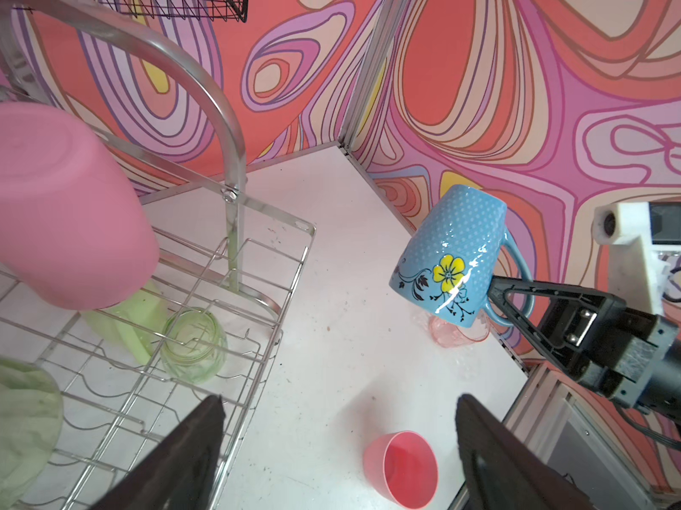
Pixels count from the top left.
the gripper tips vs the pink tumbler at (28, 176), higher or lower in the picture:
Lower.
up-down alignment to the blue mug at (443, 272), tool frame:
0.032 metres down.
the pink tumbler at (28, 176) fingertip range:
0.165 metres.
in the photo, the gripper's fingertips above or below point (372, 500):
Above.
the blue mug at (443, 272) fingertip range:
0.168 metres.
